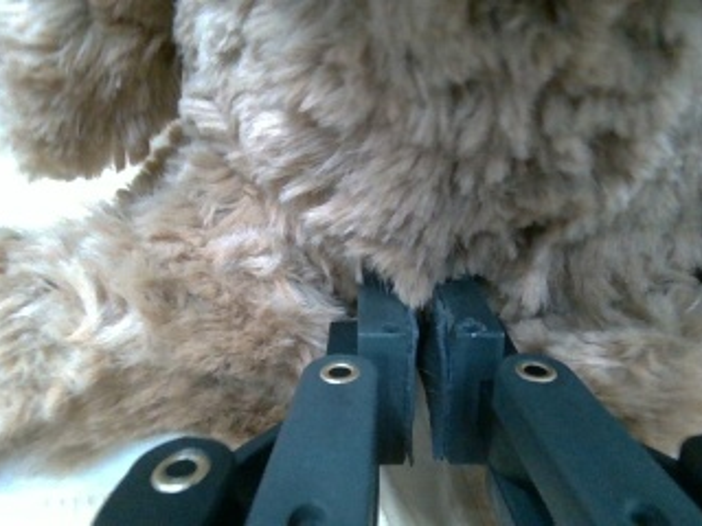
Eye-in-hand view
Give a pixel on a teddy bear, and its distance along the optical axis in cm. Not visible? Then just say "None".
[435, 141], 8cm
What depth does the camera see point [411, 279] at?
About 9cm
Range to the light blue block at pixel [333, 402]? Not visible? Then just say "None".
None
